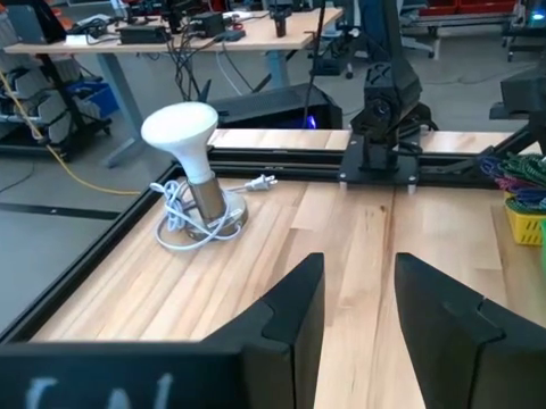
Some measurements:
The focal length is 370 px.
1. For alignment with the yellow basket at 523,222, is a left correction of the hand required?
no
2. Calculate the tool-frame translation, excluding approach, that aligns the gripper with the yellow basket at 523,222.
21.9 centimetres right and 10.8 centimetres down.
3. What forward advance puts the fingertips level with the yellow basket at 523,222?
Roughly 30.5 centimetres.
